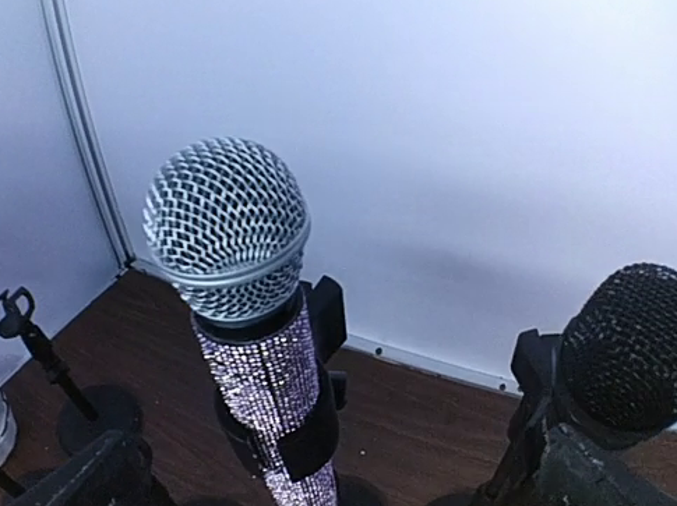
Q: If the purple microphone located at 228,219 started tipping sideways toward the black microphone located at 619,377, which side of the purple microphone located at 228,219, left or right as the camera sees it, would need a brace?
A: Right.
Q: A guess about which side of the black microphone located at 619,377 the purple microphone located at 228,219 is on turned out correct. Which side was guessed, left or right?
A: Left.
